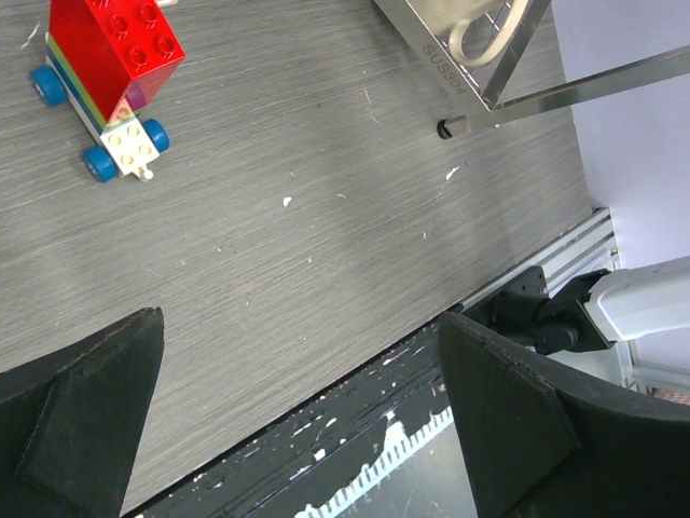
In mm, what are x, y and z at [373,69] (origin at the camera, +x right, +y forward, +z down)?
(30, 511, -206)

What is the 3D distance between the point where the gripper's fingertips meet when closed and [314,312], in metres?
0.33

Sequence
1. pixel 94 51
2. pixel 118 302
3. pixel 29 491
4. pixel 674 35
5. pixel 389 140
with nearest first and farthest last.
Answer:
pixel 29 491, pixel 94 51, pixel 118 302, pixel 389 140, pixel 674 35

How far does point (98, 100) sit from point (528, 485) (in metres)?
0.31

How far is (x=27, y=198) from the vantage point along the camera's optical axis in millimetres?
325

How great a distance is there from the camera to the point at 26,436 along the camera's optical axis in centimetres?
7.2

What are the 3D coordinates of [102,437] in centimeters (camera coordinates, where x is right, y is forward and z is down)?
(-5.5, 10.0, 4.0)

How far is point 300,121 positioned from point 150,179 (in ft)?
0.55

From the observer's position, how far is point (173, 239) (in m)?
0.39

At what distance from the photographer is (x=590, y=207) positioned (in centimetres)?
77.1

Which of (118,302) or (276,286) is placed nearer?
(118,302)

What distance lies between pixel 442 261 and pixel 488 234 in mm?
92

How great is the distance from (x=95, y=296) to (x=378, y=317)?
290 mm

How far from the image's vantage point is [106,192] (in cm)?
35.6

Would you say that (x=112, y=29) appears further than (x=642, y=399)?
Yes

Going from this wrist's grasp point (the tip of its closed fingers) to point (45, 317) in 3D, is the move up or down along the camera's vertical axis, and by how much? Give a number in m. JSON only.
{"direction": "down", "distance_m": 0.026}

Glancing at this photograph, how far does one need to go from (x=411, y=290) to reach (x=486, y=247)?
0.14 m

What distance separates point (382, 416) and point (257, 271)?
8.74 inches

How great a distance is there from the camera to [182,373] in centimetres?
39.4

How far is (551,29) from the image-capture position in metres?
0.70

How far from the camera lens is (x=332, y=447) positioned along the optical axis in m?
0.48

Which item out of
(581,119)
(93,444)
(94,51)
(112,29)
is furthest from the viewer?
(581,119)

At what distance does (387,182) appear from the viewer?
52.4 centimetres

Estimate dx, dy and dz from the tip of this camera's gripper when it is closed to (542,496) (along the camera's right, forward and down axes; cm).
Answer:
(5.0, -6.2, 2.4)

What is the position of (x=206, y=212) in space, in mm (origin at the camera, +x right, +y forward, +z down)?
(-123, 405, -42)

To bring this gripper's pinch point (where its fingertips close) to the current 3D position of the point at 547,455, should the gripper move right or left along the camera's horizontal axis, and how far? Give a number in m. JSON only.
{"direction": "right", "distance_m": 0.051}
